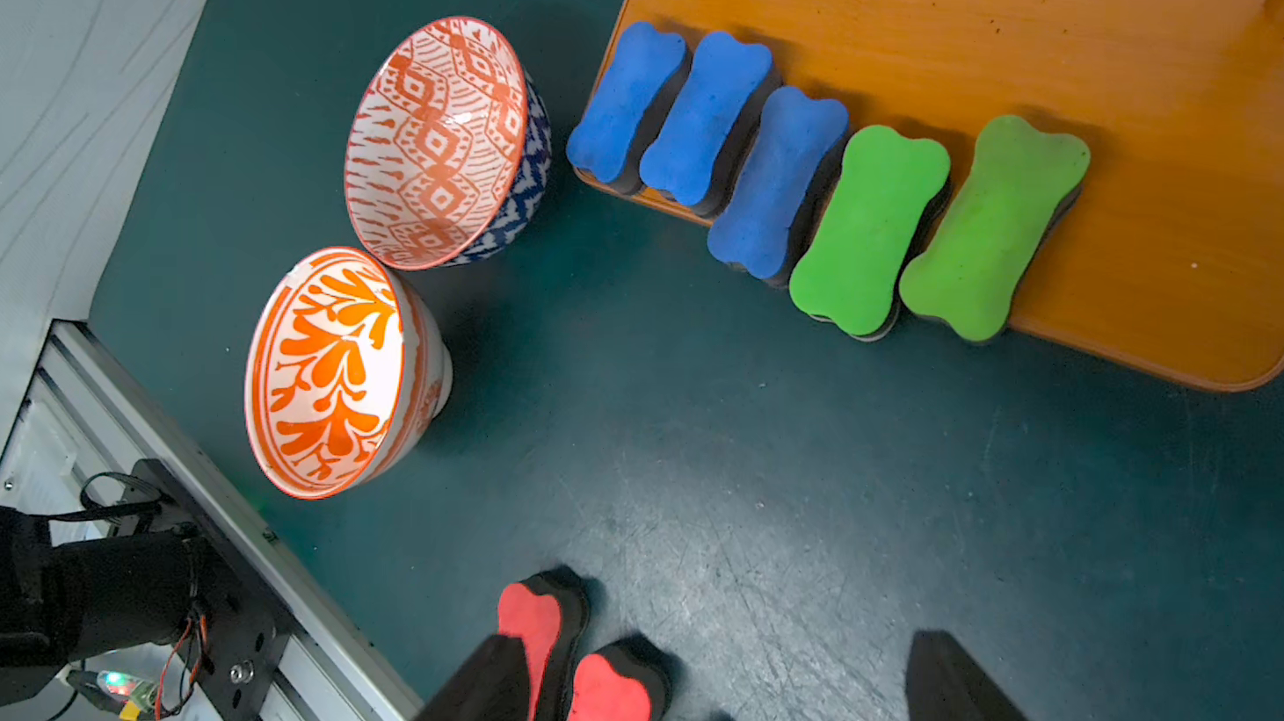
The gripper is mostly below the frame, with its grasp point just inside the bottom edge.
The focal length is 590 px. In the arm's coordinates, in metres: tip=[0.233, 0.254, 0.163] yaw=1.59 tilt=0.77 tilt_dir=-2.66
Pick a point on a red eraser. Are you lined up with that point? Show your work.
Red eraser: at (616, 712)
Spot straight below the gripper: (861, 562)
Gap right in the picture ≈ -0.099 m
Gap up in the picture ≈ -0.060 m
Picture right, in the arm's axes = (cos(yaw), sin(yaw)) = (cos(1.59), sin(1.59)) = (-0.019, 1.000)
Picture up, in the arm's axes = (-sin(yaw), cos(yaw)) = (-1.000, -0.019)
Move = gap right * picture right + gap up * picture up = -0.099 * (-0.019, 1.000) + (-0.060) * (-1.000, -0.019) = (0.062, -0.098) m
New position = tip + move = (0.233, 0.254) + (0.062, -0.098) = (0.295, 0.156) m
Length of the move = sqrt(0.062^2 + (-0.098)^2) = 0.116 m
Lined up (within 0.02 m)? 0.116 >= 0.02, so no
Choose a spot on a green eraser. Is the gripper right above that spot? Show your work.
Green eraser: at (1020, 189)
Spot straight below the gripper: (861, 562)
Gap right in the picture ≈ 0.063 m
Gap up in the picture ≈ 0.122 m
Picture right, in the arm's axes = (cos(yaw), sin(yaw)) = (cos(1.59), sin(1.59)) = (-0.019, 1.000)
Picture up, in the arm's axes = (-sin(yaw), cos(yaw)) = (-1.000, -0.019)
Move = gap right * picture right + gap up * picture up = 0.063 * (-0.019, 1.000) + 0.122 * (-1.000, -0.019) = (-0.123, 0.061) m
New position = tip + move = (0.233, 0.254) + (-0.123, 0.061) = (0.110, 0.315) m
Length of the move = sqrt((-0.123)^2 + 0.061^2) = 0.137 m
Lined up (within 0.02 m)? 0.137 >= 0.02, so no
